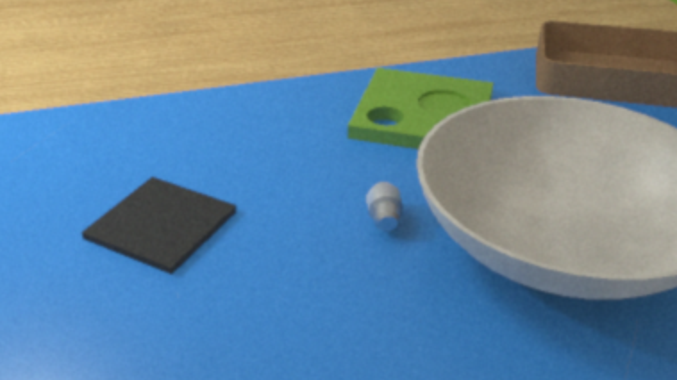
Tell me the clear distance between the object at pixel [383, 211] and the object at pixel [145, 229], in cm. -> Roughly 8.4 centimeters
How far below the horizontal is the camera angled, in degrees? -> Roughly 36 degrees
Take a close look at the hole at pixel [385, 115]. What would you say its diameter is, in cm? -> Roughly 2.8 centimeters
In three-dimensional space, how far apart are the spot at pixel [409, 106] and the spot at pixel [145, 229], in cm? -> Roughly 22.6 centimeters
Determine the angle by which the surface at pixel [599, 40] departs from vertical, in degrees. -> Roughly 0 degrees
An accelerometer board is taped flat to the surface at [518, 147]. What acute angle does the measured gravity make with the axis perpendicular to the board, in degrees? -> Roughly 46 degrees
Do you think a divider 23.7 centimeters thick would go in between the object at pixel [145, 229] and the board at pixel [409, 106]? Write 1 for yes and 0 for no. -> 0
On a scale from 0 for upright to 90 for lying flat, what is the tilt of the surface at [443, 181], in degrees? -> Roughly 40 degrees
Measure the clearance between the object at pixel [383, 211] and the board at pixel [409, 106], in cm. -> Roughly 7.0 centimeters
